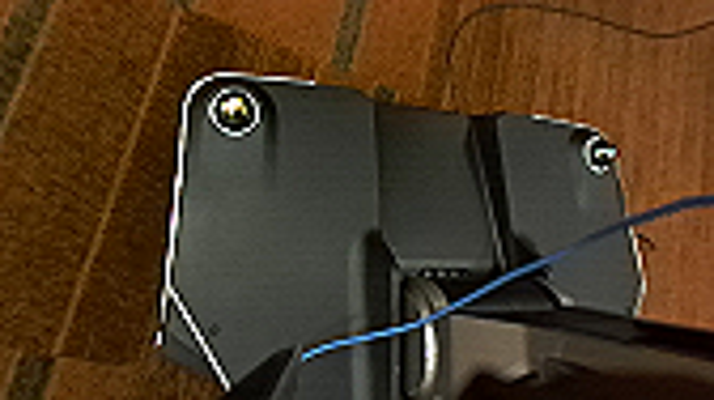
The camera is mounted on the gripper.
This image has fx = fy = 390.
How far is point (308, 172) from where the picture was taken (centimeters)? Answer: about 44.5 cm
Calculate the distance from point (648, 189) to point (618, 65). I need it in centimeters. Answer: about 34.5 cm
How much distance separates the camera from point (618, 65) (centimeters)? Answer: about 103.1 cm
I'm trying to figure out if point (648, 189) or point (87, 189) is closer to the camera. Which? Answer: point (87, 189)
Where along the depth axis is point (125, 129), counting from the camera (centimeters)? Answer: about 65.9 cm
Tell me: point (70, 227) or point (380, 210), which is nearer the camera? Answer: point (380, 210)
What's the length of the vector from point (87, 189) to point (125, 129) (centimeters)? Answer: about 11.6 cm
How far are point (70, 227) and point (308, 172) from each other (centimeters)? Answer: about 44.4 cm
